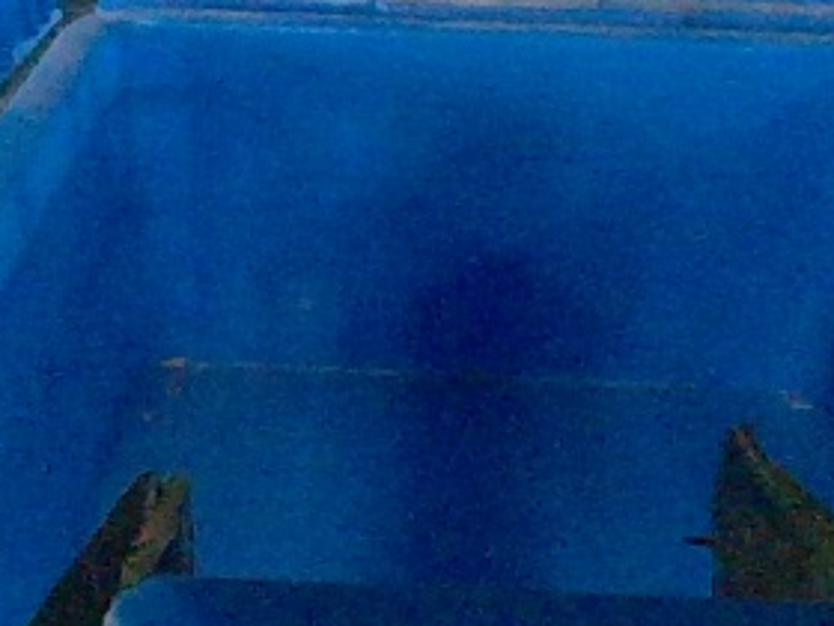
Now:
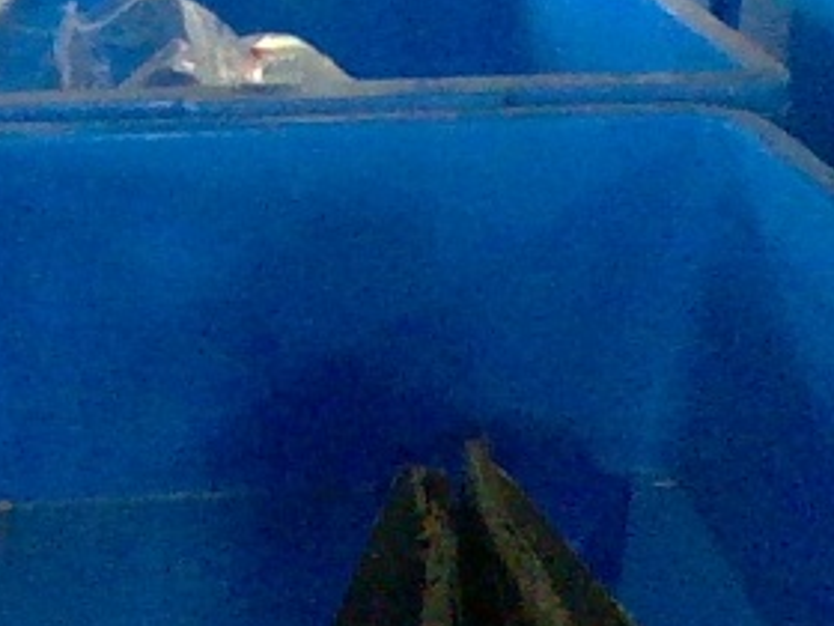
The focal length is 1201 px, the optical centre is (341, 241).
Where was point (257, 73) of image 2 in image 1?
out of view
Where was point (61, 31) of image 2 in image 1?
out of view
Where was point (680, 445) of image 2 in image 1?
[823, 370]
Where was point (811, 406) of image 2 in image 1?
out of view
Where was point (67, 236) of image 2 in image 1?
[258, 119]
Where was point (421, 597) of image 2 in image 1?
on the gripper
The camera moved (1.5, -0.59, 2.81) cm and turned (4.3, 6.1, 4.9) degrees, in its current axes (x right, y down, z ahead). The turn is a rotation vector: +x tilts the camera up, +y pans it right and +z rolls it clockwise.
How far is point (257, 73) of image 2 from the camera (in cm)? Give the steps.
In image 1: out of view, so can't triangulate
Depth ≈ 69.9 cm
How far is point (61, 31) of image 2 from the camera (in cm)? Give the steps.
In image 1: out of view, so can't triangulate
Depth ≈ 70.6 cm
